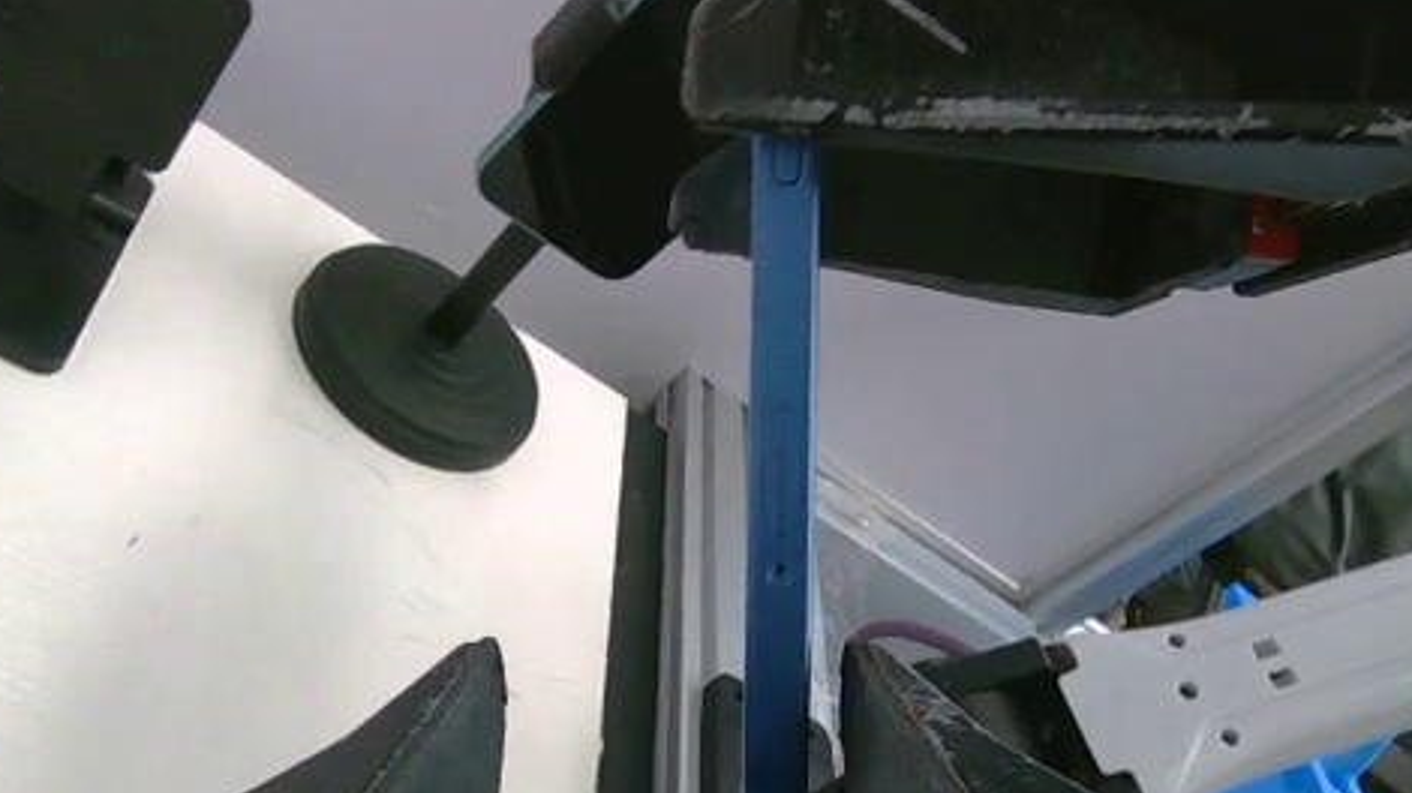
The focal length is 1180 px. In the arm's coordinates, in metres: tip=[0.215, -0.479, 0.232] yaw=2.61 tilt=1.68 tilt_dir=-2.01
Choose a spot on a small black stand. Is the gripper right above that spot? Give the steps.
Small black stand: at (106, 31)
Where the gripper would land: (669, 667)
Error right in the image ≈ -0.125 m
Error up in the image ≈ 0.262 m
Image right, in the arm's axes = (cos(yaw), sin(yaw)) = (cos(2.61), sin(2.61)) = (-0.862, 0.507)
Image up, in the arm's axes = (-sin(yaw), cos(yaw)) = (-0.507, -0.862)
Move = error right * image right + error up * image up = -0.125 * (-0.862, 0.507) + 0.262 * (-0.507, -0.862) = (-0.025, -0.289) m
New position = tip + move = (0.215, -0.479) + (-0.025, -0.289) = (0.190, -0.768) m
Length of the move = sqrt((-0.025)^2 + (-0.289)^2) = 0.290 m
Lined up (within 0.02 m)? 0.290 >= 0.02, so no
